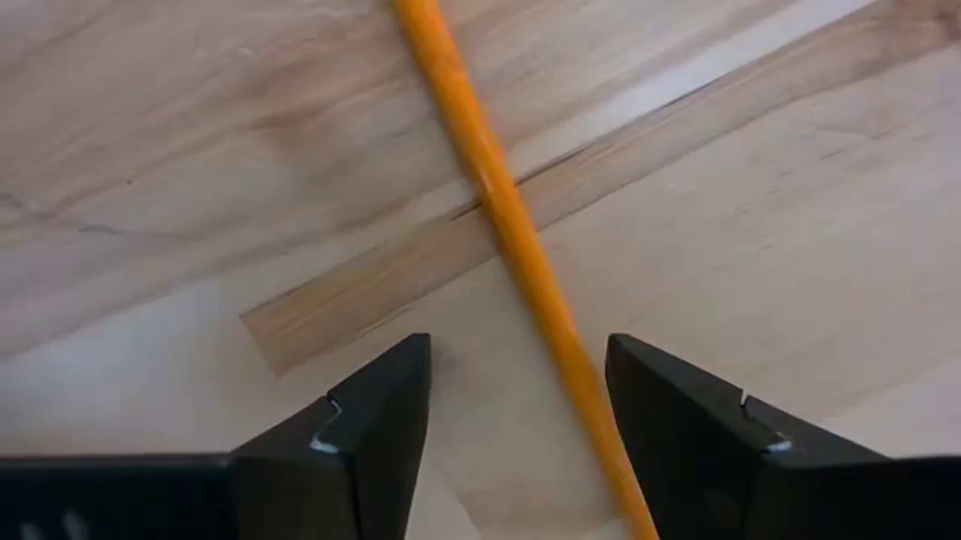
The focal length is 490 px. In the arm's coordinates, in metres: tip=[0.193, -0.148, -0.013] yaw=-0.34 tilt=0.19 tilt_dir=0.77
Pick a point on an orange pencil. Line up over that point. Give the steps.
Orange pencil: at (428, 35)
Spot straight below the gripper: (525, 352)
Offset right in the image ~ -0.021 m
Offset up in the image ~ 0.068 m
Image right, in the arm's axes = (cos(yaw), sin(yaw)) = (cos(-0.34), sin(-0.34)) = (0.943, -0.333)
Image up, in the arm's axes = (-sin(yaw), cos(yaw)) = (0.333, 0.943)
Move = offset right * image right + offset up * image up = -0.021 * (0.943, -0.333) + 0.068 * (0.333, 0.943) = (0.003, 0.071) m
Goal = tip + move = (0.193, -0.148) + (0.003, 0.071) = (0.196, -0.077) m
Length of the move = sqrt(0.003**2 + 0.071**2) = 0.071 m
Lined up before moving (within 0.02 m)? 0.071 >= 0.02, so no
